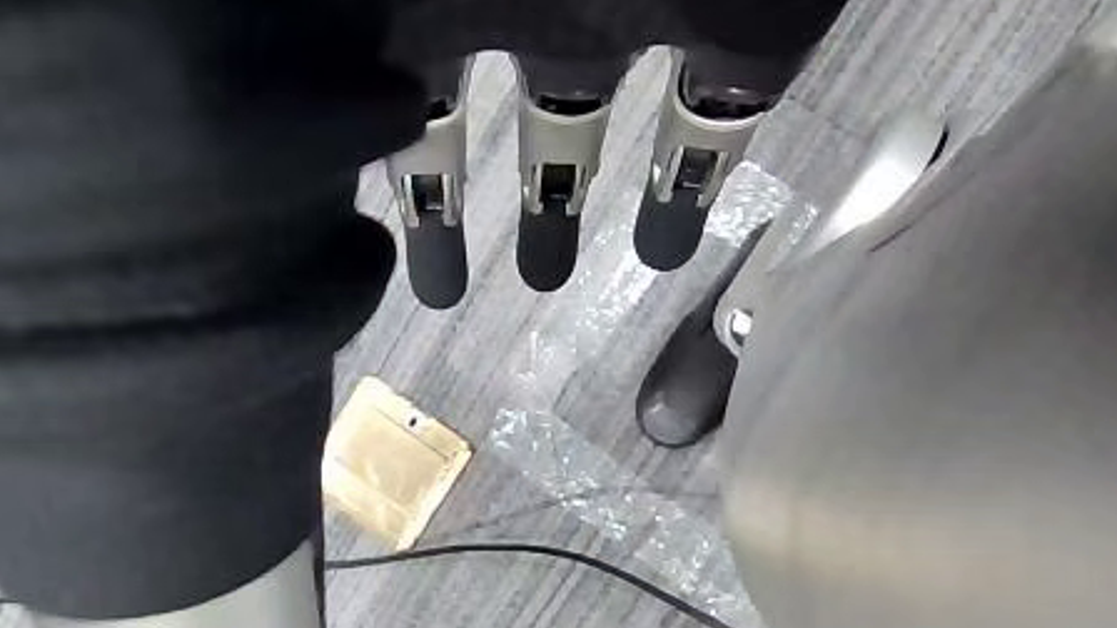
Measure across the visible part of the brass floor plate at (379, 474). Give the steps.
Real size ≈ 12.1 cm
Opposite edges: (351, 517), (421, 411)
Size in the image = sqrt((421 - 351)^2 + (517 - 411)^2) = 127 px
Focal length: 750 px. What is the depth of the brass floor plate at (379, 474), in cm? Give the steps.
Depth = focal length * real size / size in the image = 750 * 12.1 / 127 = 71.5 cm
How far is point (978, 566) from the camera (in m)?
0.097
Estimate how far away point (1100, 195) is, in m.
0.100
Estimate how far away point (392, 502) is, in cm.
69.4
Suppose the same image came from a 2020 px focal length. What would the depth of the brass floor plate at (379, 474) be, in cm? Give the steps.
Depth = focal length * real size / size in the image = 2020 * 12.1 / 127 = 192.5 cm
